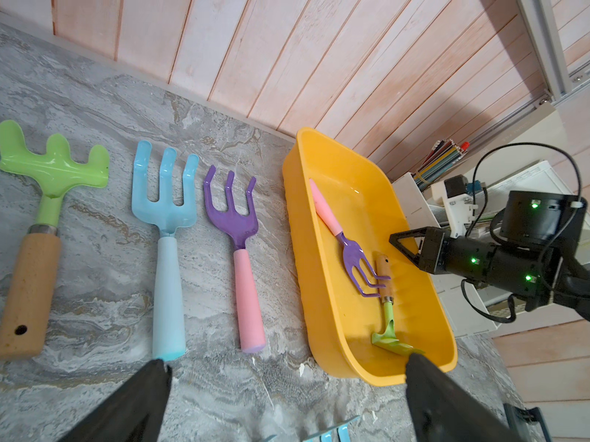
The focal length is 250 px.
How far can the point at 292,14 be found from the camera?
365 mm

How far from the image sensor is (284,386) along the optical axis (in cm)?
25.5

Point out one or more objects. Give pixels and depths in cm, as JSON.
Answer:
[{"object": "purple hand rake", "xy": [346, 245], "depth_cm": 41.0}, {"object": "small green hand rake", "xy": [387, 309], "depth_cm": 40.1}, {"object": "grey marbled table", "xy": [102, 268], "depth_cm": 20.8}, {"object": "pale blue rake", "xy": [167, 237], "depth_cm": 23.8}]

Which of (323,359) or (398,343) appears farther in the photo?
(398,343)

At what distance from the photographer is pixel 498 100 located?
621mm

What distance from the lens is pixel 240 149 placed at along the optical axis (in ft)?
1.28

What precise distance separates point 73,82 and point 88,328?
0.26m

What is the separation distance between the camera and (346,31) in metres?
0.40

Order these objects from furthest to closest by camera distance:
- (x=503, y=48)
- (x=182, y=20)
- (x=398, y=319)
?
(x=503, y=48) > (x=398, y=319) > (x=182, y=20)

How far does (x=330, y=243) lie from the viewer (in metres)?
0.41

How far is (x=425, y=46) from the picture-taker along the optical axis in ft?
1.52

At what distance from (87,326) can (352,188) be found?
0.46 metres

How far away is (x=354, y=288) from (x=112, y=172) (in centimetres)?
34.8

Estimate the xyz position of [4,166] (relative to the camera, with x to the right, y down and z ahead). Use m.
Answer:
(-0.240, -0.043, 0.195)

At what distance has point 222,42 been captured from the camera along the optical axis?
0.37 m

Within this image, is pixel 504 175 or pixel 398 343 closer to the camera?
pixel 398 343

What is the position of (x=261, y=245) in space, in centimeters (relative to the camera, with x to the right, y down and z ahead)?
(-4.6, 3.0, 32.6)

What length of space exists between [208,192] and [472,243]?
367mm
